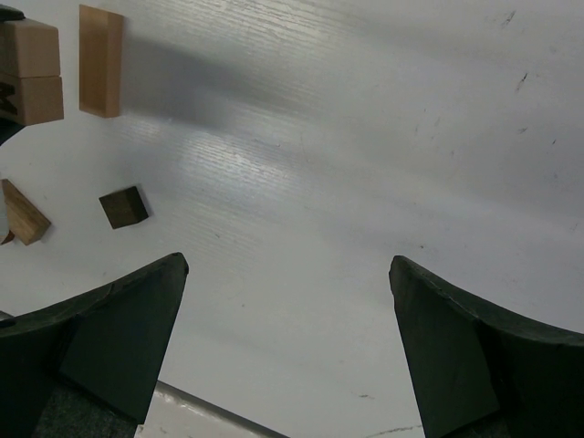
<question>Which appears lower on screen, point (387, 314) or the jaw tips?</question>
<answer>Point (387, 314).</answer>
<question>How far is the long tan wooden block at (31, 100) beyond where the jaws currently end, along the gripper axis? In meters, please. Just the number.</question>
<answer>0.116</answer>
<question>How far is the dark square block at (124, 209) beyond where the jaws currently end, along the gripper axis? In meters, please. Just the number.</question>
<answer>0.115</answer>
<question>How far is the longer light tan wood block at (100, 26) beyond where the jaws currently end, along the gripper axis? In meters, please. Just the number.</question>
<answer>0.182</answer>
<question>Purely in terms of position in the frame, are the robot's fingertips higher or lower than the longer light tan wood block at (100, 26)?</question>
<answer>Lower.</answer>
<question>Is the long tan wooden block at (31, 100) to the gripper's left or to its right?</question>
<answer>left</answer>
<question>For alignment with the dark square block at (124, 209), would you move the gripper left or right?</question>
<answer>left</answer>
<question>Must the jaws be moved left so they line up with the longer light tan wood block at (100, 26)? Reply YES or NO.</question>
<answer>YES.</answer>
